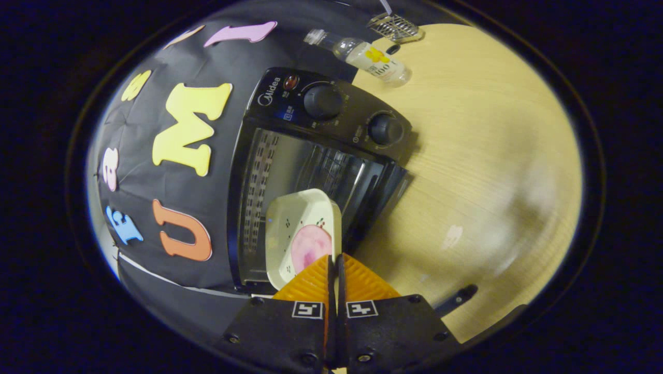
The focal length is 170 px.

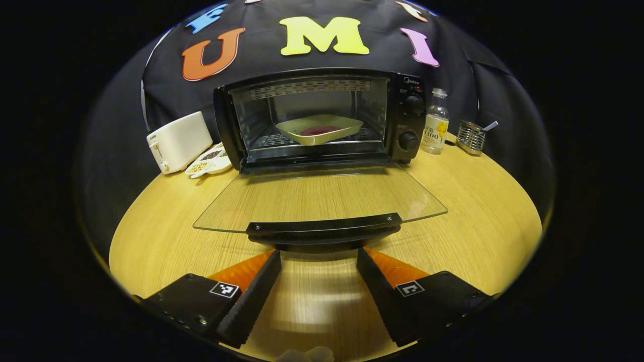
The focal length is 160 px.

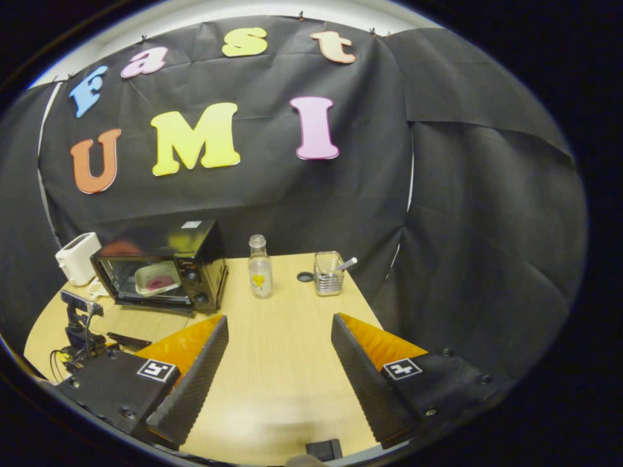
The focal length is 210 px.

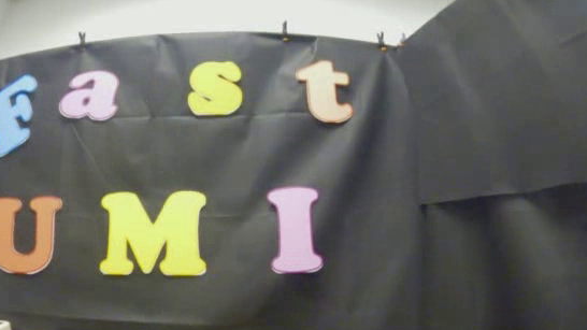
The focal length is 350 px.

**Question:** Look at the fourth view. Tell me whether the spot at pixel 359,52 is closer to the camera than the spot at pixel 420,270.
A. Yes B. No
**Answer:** B.

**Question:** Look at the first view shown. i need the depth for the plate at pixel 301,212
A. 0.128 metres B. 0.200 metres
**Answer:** B.

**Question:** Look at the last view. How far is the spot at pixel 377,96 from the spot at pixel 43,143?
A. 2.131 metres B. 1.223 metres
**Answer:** B.

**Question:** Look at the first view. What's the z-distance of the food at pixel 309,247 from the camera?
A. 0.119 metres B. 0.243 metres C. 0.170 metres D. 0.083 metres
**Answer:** C.

